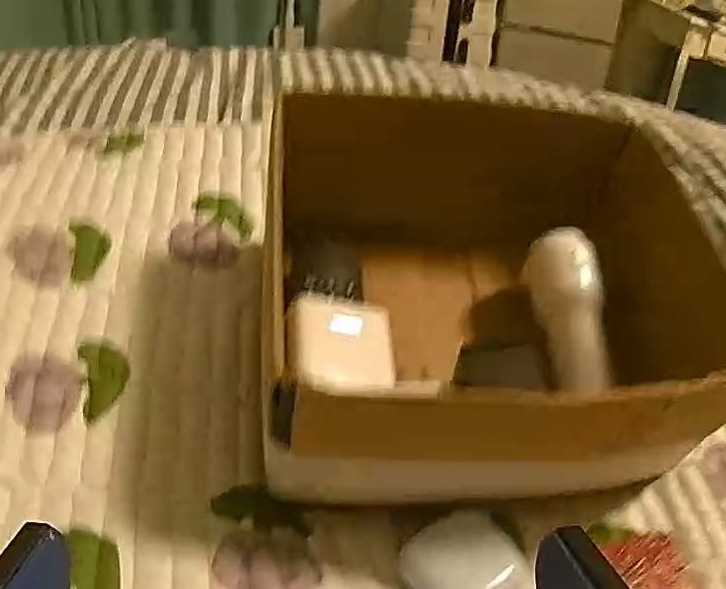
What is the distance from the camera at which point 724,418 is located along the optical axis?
0.245 metres

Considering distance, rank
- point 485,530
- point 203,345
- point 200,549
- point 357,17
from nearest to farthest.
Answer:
point 200,549 < point 485,530 < point 203,345 < point 357,17

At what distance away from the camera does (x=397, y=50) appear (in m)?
1.810

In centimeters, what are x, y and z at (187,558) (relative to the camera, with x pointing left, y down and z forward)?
(7.0, 10.6, 22.4)

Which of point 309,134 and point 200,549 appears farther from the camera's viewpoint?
point 309,134

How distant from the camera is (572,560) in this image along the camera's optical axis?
0.094m

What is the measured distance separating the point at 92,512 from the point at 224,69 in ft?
1.467

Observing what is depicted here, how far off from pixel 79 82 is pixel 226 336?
0.334m

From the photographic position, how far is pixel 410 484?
0.245m

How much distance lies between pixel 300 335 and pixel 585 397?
128mm

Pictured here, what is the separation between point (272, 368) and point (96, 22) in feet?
7.326

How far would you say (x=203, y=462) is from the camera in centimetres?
26.7

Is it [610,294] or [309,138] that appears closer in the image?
[309,138]

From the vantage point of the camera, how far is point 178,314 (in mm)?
325

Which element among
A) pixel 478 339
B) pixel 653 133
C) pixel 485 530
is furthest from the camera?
pixel 653 133

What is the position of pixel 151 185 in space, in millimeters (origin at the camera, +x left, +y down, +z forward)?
(143, -77, 400)

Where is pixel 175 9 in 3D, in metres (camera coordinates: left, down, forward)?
(0.645, -1.047, 1.980)

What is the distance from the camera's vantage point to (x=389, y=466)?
0.760ft

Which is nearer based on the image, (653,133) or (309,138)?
(309,138)

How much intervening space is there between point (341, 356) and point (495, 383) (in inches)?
2.99

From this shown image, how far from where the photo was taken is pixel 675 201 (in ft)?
1.012

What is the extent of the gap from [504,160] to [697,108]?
2.233 m

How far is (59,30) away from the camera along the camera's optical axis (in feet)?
6.086
